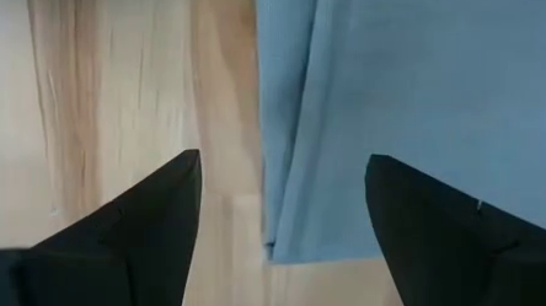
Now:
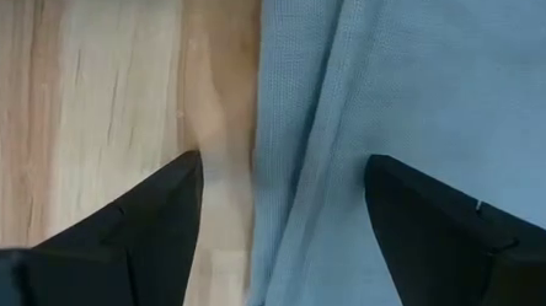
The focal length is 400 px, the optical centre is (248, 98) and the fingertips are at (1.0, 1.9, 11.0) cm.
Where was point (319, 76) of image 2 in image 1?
[307, 43]
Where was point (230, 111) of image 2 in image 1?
[237, 74]
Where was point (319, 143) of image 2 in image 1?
[311, 99]
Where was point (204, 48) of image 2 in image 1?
[212, 22]
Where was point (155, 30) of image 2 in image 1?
[170, 8]
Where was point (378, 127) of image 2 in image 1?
[363, 85]
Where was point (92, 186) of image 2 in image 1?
[129, 141]
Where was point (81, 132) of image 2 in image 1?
[118, 97]
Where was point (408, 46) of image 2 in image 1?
[384, 13]
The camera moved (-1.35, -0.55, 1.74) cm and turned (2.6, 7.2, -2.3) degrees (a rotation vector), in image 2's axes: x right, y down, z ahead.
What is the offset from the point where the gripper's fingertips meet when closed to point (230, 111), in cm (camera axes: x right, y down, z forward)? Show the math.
In image 1: (237, 74)
Lens distortion: small
Corrected for the turn = (237, 74) rotated by (-2.6, -7.2, 2.3) degrees = (187, 91)
Parallax in x = 187 - 230 = -43 px
Pixels from centre = 187 - 248 = -61 px
Depth = (focal length · move right - pixels from centre · move ahead) / parallax = (400 · (-1.35) - (-61) · 1.74) / (-43) = (-540 - (-106.14)) / (-43) = -433.86 / (-43) = 10.1 cm
Right of the camera = (x - centre x) · depth / focal length = (230 - 248) · 10.1 / 400 = -0.5 cm
Down from the camera = (y - centre y) · depth / focal length = (111 - 98) · 10.1 / 400 = 0.3 cm
From the fingertips = (right, down, depth) - fingertips = (-0.5, 0.3, 10.1) - (1.0, 1.9, 11.0) = (-1.5, -1.6, -0.9) cm
Between the fingers? maybe
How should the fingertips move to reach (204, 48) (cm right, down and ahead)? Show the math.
In image 1: (212, 22)
Lens distortion: small
Corrected for the turn = (212, 22) rotated by (-2.6, -7.2, 2.3) degrees = (164, 37)
Parallax in x = 164 - 204 = -40 px
Pixels from centre = 164 - 248 = -84 px
Depth = (focal length · move right - pixels from centre · move ahead) / parallax = (400 · (-1.35) - (-84) · 1.74) / (-40) = (-540 - (-146.16)) / (-40) = -393.84 / (-40) = 9.8 cm
Right of the camera = (x - centre x) · depth / focal length = (204 - 248) · 9.8 / 400 = -1.1 cm
Down from the camera = (y - centre y) · depth / focal length = (48 - 98) · 9.8 / 400 = -1.2 cm
From the fingertips = (right, down, depth) - fingertips = (-1.1, -1.2, 9.8) - (1.0, 1.9, 11.0) = (-2.1, -3.1, -1.2) cm
Between the fingers? no
